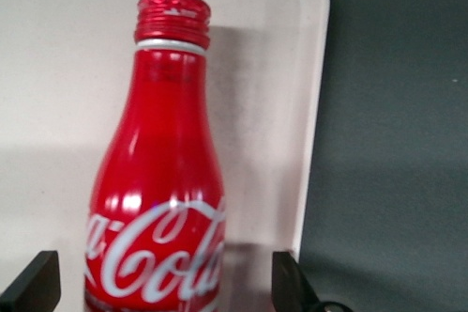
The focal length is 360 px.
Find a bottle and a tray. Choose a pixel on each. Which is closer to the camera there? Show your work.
Bottle: pixel (156, 217), depth ≈ 12.7 cm
Tray: pixel (7, 12), depth ≈ 19.1 cm
Compare the depths: 12.7 < 19.1
Closer: bottle
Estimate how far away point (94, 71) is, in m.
0.184
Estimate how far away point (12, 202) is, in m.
0.188
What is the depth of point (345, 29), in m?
0.170
